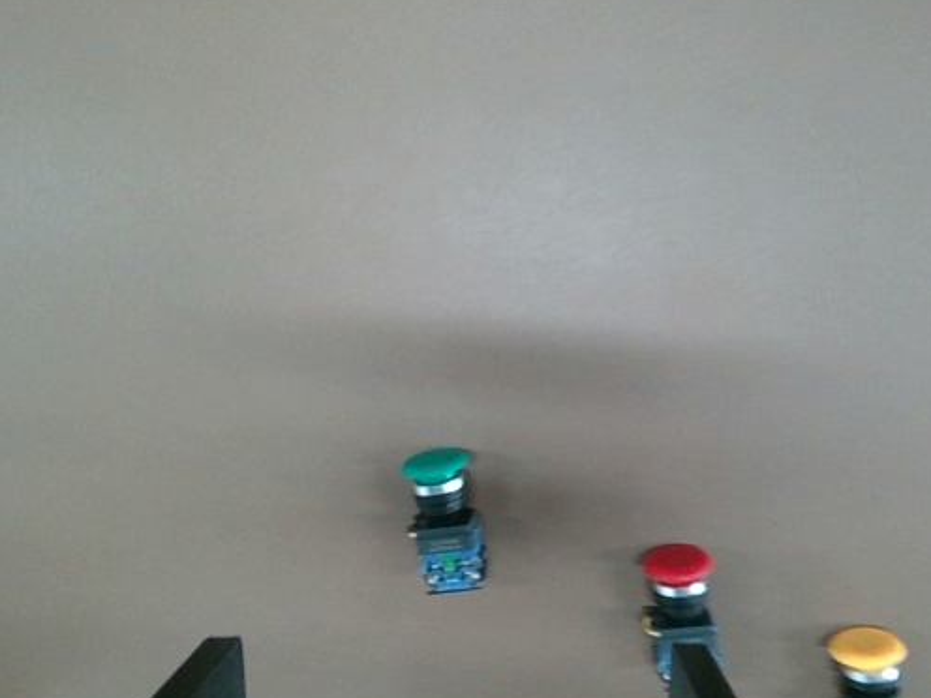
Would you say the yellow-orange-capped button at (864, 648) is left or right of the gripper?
Right.

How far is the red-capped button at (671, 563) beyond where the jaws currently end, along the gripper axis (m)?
Approximately 0.244 m.

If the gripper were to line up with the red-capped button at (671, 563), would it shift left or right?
Right.

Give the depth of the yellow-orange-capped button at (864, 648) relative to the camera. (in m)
Approximately 0.412 m.

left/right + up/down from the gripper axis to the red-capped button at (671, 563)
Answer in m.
Right by 0.104 m; down by 0.064 m.

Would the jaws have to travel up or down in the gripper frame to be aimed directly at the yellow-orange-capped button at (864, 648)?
Down.

